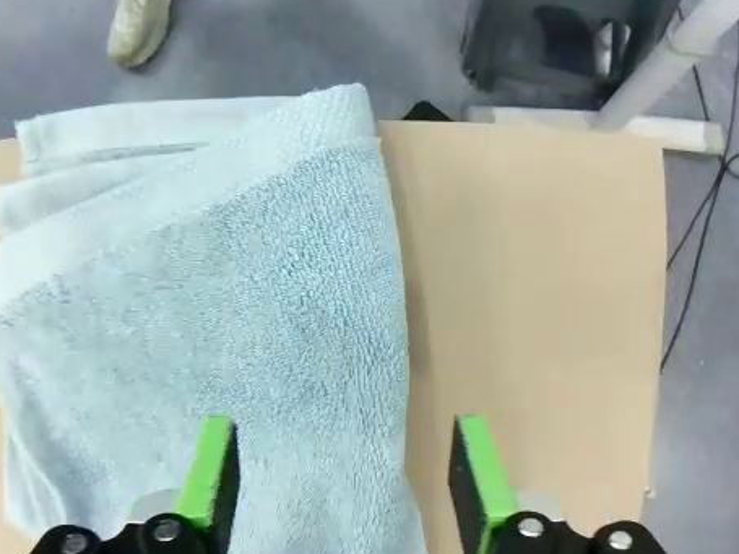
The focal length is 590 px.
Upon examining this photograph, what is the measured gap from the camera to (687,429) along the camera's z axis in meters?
1.02

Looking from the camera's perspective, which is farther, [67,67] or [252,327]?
[67,67]

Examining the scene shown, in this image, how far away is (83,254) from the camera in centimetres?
18.3

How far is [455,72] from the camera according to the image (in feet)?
3.55

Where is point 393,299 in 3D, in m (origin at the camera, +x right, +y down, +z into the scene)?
(0.007, 0.007, 0.178)

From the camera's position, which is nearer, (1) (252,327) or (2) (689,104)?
(1) (252,327)

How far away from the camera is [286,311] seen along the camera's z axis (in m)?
0.18

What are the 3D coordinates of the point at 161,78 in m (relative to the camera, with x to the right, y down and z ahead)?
(-0.436, -0.425, 1.152)

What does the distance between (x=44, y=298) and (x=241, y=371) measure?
78 mm

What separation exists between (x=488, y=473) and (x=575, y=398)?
9.4 centimetres

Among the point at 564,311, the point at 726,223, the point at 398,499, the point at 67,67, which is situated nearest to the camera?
the point at 398,499

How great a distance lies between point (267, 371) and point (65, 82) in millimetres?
1292

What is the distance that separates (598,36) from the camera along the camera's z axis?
3.326 feet

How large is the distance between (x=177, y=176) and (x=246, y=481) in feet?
0.34

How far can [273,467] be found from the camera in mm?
182

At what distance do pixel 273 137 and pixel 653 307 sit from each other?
0.471ft

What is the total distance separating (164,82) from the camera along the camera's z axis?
1.15 meters

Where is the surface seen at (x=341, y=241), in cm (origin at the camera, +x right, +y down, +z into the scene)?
(-0.8, -1.1, 17.9)

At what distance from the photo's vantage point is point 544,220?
0.655 feet

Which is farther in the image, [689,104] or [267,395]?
[689,104]

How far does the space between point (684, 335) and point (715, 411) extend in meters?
0.17

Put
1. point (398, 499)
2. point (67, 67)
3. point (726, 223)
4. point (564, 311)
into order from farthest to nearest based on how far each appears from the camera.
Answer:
point (67, 67) > point (726, 223) > point (564, 311) > point (398, 499)

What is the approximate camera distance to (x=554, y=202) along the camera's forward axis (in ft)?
0.66
